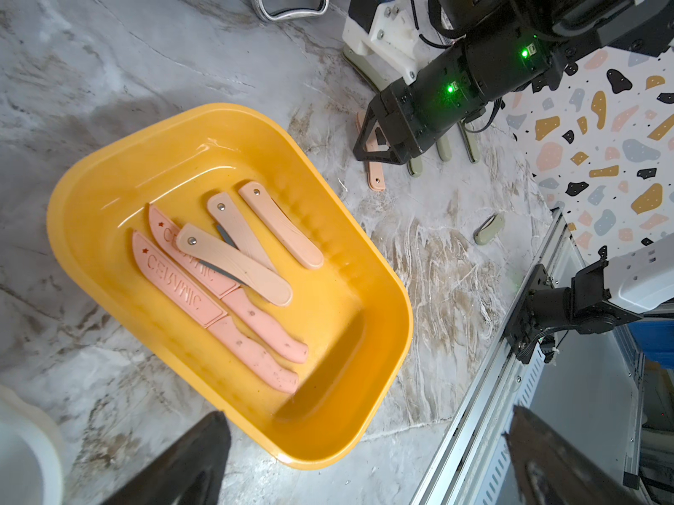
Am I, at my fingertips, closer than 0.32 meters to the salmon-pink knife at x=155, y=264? yes
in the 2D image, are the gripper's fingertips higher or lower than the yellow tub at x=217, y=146 lower
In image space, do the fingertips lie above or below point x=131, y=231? below
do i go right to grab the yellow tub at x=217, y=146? no
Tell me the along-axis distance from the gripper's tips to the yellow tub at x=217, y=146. 185 millimeters
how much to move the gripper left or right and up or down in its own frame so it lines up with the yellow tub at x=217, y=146 left 123 millimeters; up 63 millimeters
